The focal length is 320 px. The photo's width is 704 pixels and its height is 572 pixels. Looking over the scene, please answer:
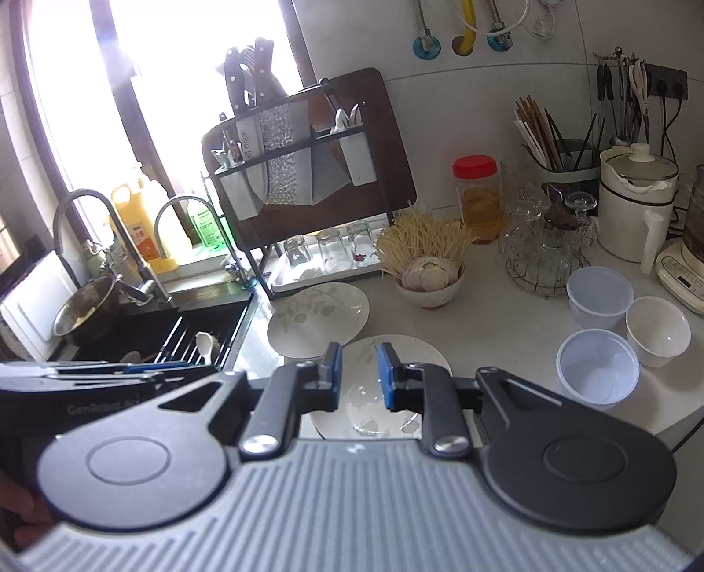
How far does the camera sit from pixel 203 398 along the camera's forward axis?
75mm

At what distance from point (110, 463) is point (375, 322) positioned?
522 millimetres

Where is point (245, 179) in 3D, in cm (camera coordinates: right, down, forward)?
(-19.9, -16.1, 54.1)

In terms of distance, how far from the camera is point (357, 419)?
1.293 feet

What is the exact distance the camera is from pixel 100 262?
3.016ft

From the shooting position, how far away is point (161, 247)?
637 mm

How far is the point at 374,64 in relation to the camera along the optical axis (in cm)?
55.9

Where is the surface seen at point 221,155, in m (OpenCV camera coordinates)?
(-0.234, -0.196, 0.504)

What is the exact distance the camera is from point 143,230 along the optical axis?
30.46 inches

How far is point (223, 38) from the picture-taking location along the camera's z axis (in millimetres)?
591

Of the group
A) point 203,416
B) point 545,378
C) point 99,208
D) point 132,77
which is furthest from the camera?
point 99,208

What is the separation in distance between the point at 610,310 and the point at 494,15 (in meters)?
0.587

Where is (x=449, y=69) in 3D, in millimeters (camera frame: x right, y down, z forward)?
(188, -407, 552)

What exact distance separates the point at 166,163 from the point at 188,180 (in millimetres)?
92

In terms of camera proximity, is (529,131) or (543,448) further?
(529,131)

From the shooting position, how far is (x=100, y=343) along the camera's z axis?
0.812 m

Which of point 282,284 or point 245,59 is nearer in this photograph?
point 245,59

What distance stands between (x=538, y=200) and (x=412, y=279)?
26.8cm

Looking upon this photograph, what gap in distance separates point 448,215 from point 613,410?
0.558m

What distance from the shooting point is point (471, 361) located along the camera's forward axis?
0.432 metres

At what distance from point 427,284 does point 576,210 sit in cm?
29.3

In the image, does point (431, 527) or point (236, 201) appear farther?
point (236, 201)

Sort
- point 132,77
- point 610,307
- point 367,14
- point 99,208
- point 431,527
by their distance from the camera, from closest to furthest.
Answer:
1. point 431,527
2. point 610,307
3. point 367,14
4. point 132,77
5. point 99,208
